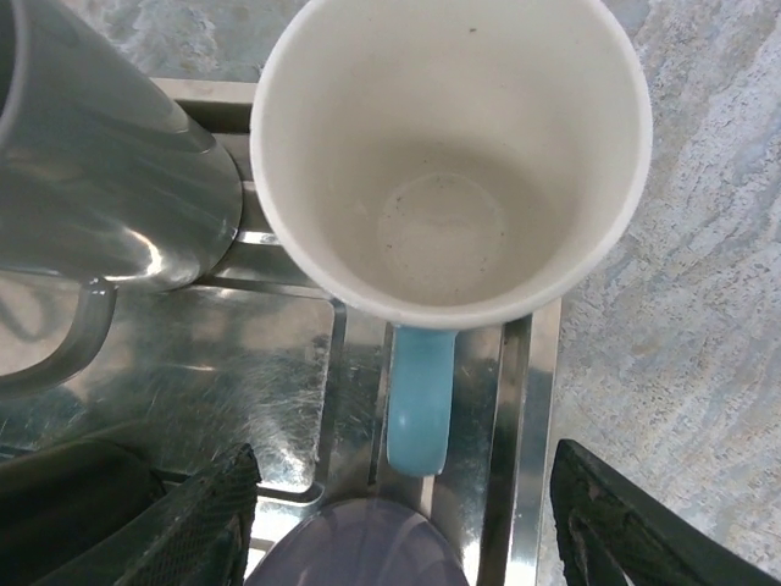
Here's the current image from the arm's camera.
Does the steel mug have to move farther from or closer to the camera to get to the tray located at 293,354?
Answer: farther
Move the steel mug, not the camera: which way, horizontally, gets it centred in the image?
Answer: right
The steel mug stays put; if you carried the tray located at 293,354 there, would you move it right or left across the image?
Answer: left
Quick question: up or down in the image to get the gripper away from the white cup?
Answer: down
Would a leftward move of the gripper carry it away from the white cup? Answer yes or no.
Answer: Yes.
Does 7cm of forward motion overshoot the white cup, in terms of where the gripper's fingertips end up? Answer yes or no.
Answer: No.
